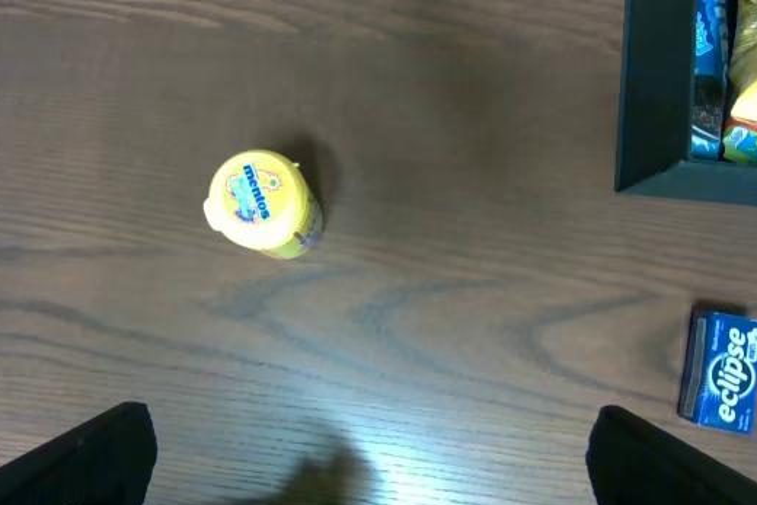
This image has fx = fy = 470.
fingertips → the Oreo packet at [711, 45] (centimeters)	35.6
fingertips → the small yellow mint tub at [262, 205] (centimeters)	18.7
